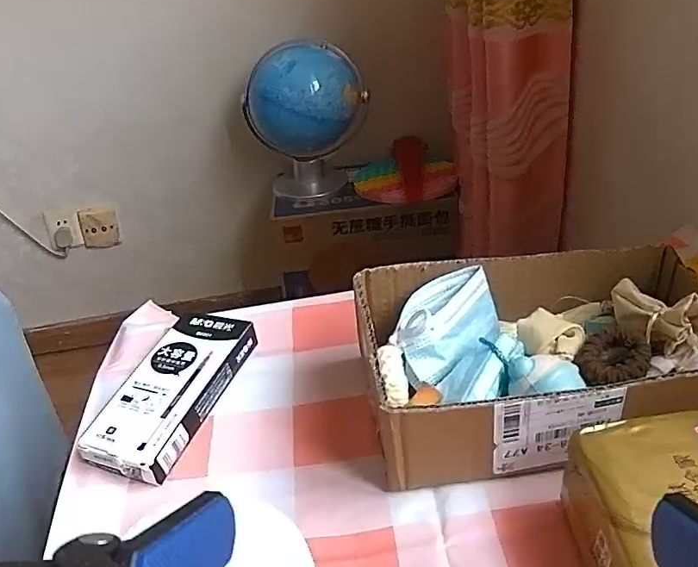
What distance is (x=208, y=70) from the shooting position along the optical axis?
1.203 m

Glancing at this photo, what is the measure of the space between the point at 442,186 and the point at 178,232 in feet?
1.930

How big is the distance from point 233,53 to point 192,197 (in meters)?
0.316

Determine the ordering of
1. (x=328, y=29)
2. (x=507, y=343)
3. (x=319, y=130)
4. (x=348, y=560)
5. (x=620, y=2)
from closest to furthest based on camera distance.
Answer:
1. (x=348, y=560)
2. (x=507, y=343)
3. (x=620, y=2)
4. (x=319, y=130)
5. (x=328, y=29)

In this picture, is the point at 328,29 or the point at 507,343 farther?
the point at 328,29

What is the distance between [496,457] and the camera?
340mm

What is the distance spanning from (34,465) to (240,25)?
85.7 centimetres

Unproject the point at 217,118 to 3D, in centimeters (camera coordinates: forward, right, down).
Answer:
(125.5, -27.0, -33.4)

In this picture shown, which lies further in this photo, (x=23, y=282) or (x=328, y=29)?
(x=23, y=282)

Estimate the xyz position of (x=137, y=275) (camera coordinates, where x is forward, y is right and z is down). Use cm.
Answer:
(140.8, -48.2, -2.5)

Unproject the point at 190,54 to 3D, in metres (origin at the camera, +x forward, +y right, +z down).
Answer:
(1.184, -0.319, -0.450)

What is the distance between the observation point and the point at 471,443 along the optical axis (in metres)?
0.332

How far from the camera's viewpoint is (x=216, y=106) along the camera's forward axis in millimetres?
1241

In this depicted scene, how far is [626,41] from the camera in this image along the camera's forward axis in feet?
2.301

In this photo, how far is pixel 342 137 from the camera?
1127 mm

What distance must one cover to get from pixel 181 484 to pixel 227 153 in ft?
3.282

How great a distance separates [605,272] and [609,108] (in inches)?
17.24

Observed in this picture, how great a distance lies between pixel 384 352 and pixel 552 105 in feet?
2.119

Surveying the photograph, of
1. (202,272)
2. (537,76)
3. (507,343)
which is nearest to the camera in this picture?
(507,343)

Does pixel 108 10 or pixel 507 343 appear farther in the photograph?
pixel 108 10

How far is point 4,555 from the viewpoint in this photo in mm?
717

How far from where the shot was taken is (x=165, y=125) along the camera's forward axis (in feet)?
4.101

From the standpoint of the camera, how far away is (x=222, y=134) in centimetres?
127.2
